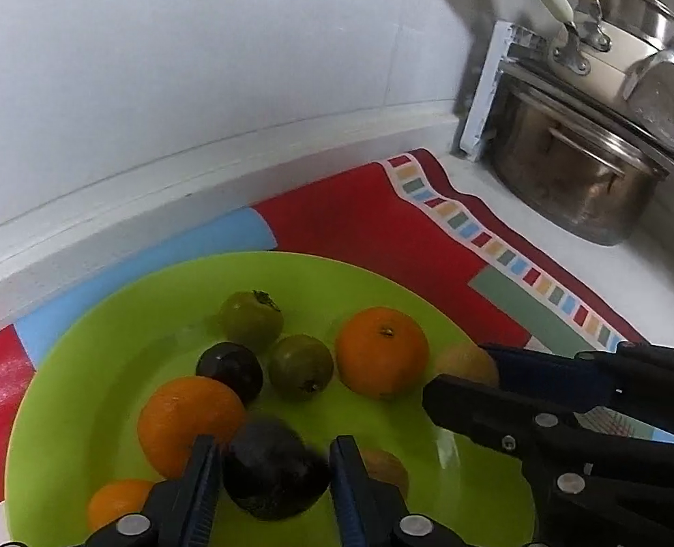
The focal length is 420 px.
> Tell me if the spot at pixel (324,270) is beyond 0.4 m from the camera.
Nope.
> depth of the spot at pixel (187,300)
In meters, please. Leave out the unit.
0.193
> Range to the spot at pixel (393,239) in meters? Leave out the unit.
0.286
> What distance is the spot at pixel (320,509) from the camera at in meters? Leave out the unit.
0.142
